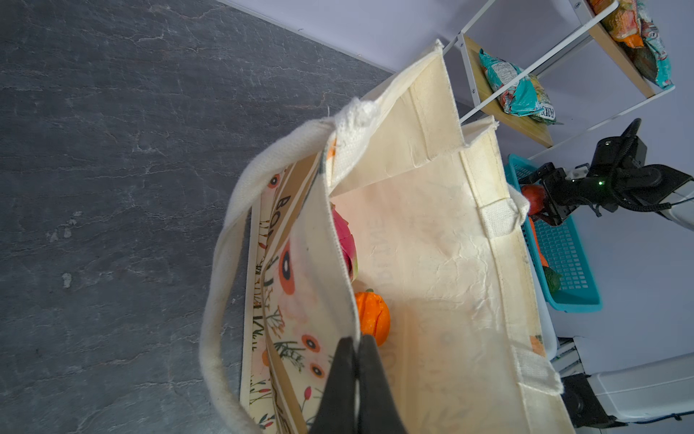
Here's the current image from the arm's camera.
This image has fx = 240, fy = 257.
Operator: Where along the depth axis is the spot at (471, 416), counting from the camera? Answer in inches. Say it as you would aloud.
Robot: Nine inches.
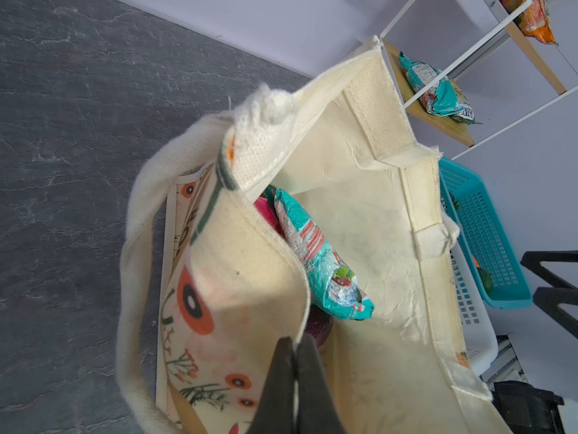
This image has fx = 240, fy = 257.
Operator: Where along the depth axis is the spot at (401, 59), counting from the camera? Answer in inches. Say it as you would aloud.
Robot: Twenty-one inches.
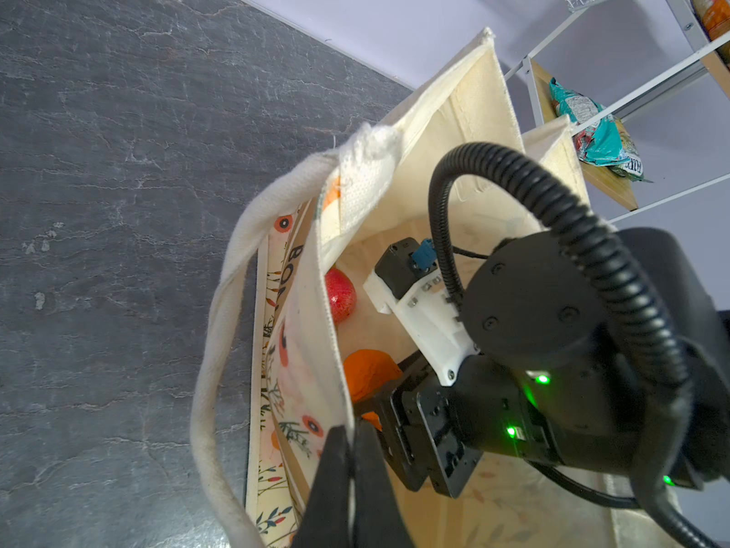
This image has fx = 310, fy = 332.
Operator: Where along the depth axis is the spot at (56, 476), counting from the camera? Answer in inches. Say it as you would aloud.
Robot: Nine inches.
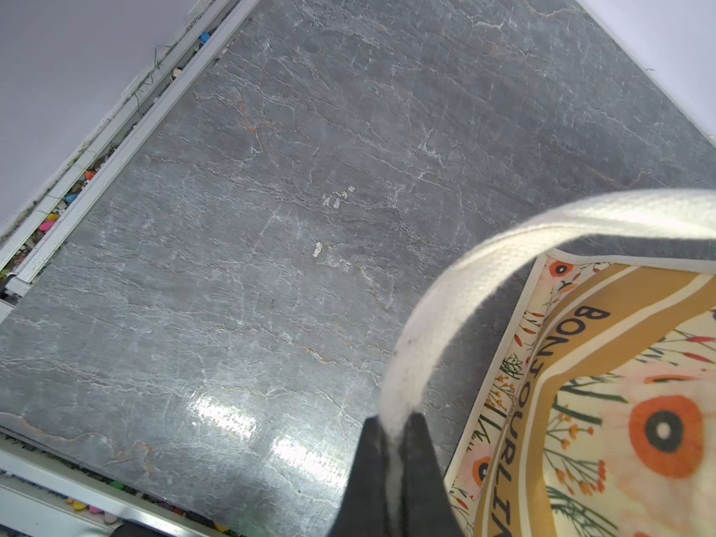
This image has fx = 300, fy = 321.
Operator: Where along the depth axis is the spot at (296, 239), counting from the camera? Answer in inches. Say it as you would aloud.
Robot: Twelve inches.
